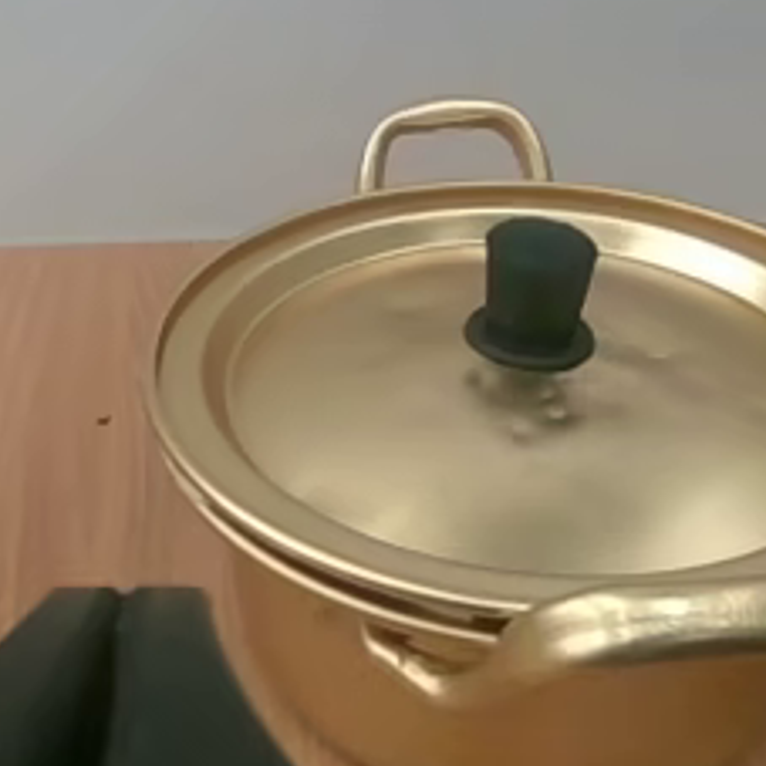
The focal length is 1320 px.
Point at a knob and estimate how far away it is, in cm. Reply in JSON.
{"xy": [538, 264], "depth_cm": 26.8}
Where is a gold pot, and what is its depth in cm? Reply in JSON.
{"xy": [555, 460], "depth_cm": 25.2}
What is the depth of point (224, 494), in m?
0.247
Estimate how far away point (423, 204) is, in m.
0.353
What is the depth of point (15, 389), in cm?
41.1
